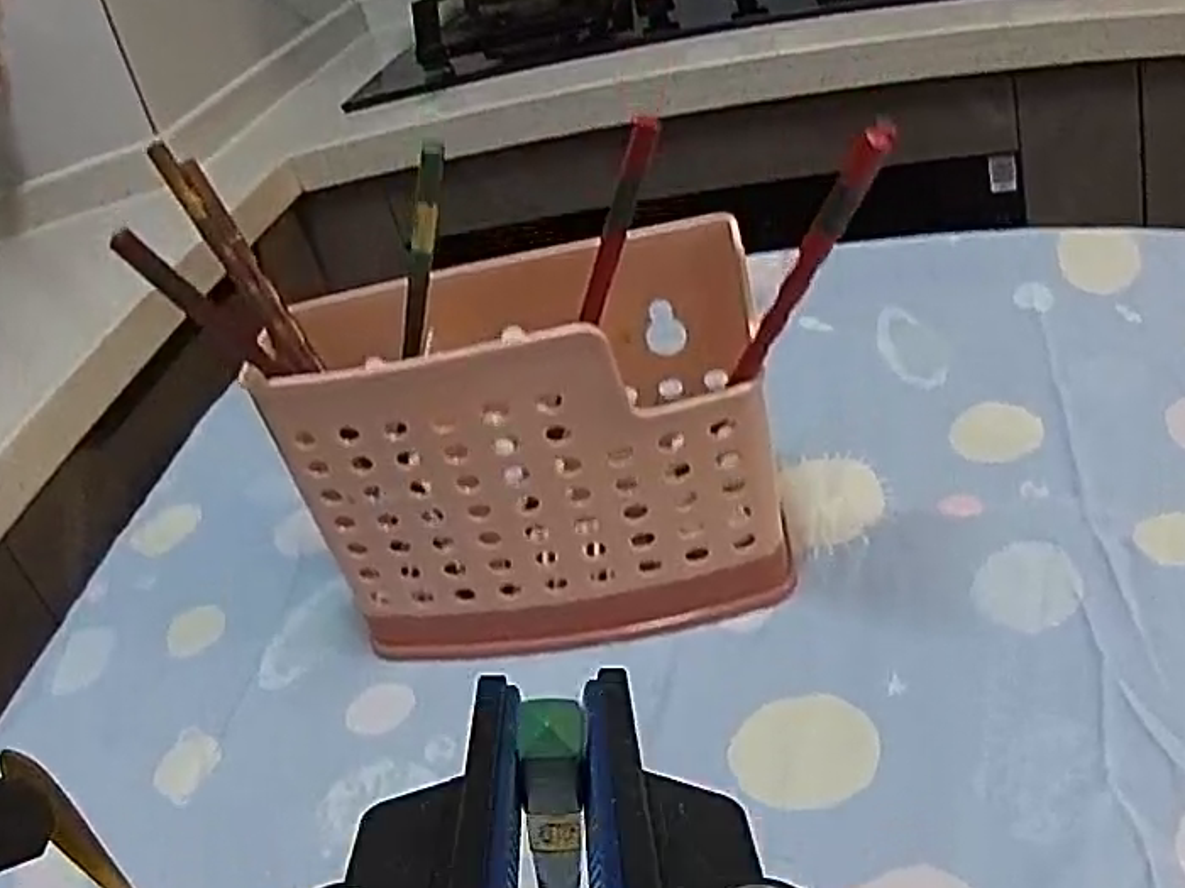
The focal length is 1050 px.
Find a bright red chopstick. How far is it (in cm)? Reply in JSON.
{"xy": [872, 142], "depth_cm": 27.4}
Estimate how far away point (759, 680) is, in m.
0.388
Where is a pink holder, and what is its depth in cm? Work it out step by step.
Location: (552, 479)
Edges: (307, 503), (764, 406)
Size in the image = √((764 − 307)² + (503 − 406)²) = 467 px
Physical size ≈ 17.8 cm
Distance from the camera = focal length × physical size ÷ size in the image = 1050 × 17.8 ÷ 467 = 40.0 cm
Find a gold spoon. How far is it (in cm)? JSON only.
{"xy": [73, 838], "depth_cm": 20.8}
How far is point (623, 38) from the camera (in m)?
0.988
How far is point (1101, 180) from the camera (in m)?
0.839
